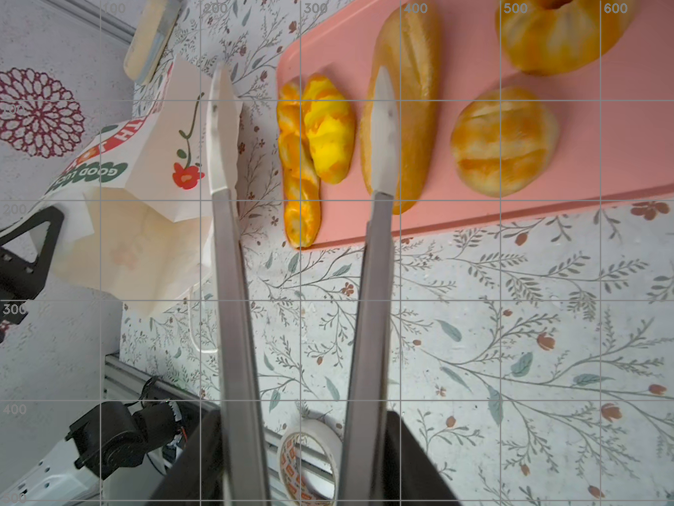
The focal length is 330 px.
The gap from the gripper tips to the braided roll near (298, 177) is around three hundred thirty-nine millimetres.
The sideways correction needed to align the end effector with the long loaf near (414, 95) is one hundred three millimetres right.
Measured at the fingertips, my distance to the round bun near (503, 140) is two hundred fifty-three millimetres.
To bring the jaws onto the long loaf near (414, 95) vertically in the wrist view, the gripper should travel sixty-two millimetres up.
